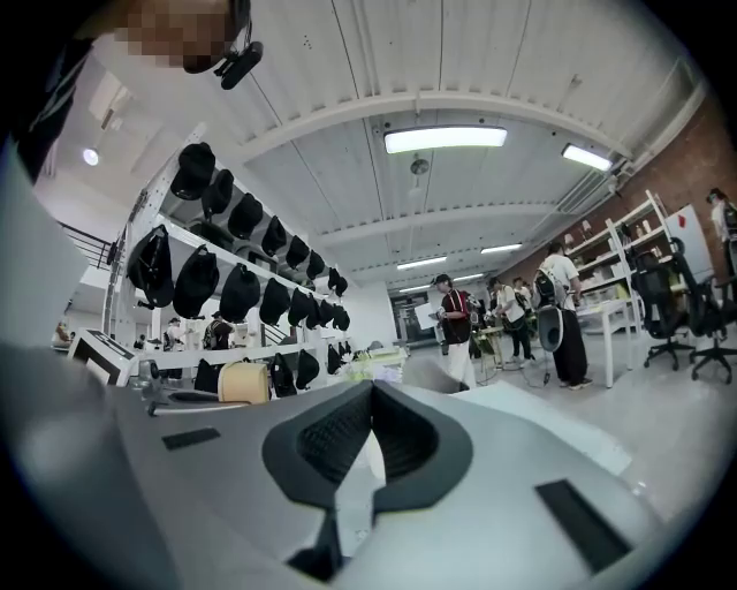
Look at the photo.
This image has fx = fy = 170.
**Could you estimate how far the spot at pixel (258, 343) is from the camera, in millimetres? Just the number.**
3410

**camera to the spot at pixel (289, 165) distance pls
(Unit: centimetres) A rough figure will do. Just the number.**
153

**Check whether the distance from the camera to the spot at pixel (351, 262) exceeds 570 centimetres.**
no

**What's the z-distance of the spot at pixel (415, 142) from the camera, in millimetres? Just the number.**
1173

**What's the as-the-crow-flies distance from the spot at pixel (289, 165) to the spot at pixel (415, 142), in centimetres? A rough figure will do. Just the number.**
132

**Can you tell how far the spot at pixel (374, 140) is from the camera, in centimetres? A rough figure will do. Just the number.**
142

